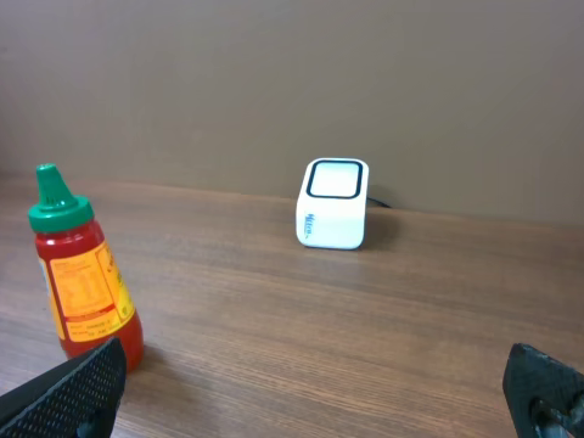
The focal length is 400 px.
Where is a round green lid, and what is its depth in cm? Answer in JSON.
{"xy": [60, 213], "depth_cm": 27.6}
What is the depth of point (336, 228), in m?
0.513
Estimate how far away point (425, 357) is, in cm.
35.0
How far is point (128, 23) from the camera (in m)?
0.647
